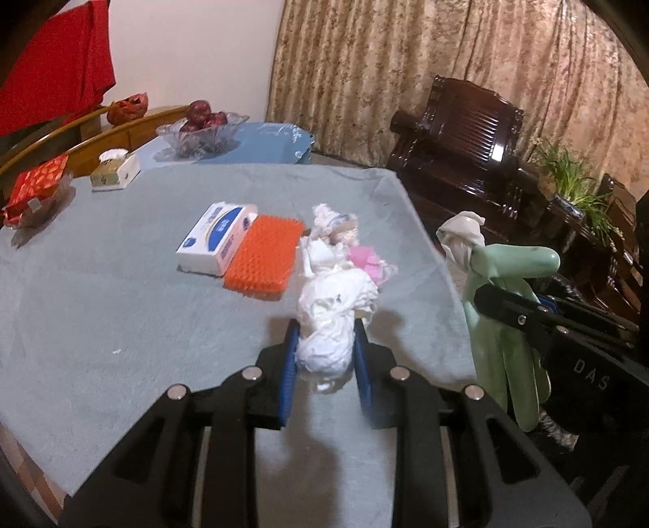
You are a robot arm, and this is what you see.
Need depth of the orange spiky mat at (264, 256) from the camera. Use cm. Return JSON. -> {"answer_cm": 26.9}
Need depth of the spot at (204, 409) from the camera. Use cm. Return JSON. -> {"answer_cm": 6.2}
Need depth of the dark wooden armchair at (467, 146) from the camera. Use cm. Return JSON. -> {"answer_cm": 140.3}
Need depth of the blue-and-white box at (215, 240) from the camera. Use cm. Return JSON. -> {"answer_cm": 25.8}
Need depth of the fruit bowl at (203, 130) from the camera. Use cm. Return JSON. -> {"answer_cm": 47.7}
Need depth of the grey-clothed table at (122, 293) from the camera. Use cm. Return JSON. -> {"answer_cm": 22.2}
